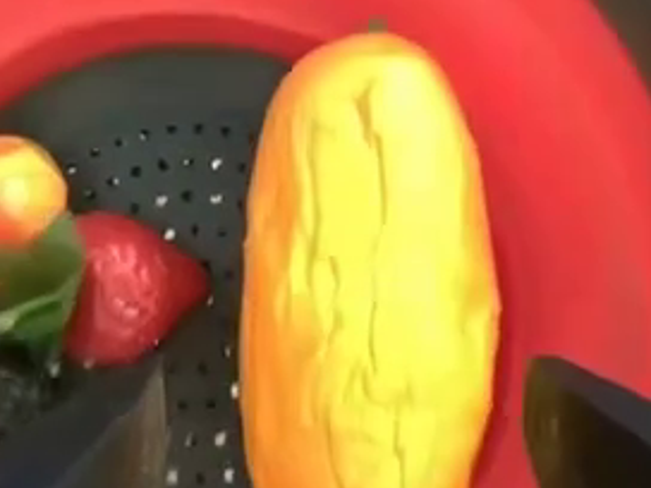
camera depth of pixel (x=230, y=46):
18 cm
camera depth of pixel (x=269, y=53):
18 cm
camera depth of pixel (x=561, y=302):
16 cm
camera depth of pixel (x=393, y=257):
14 cm
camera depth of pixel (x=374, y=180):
14 cm
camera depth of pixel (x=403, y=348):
14 cm
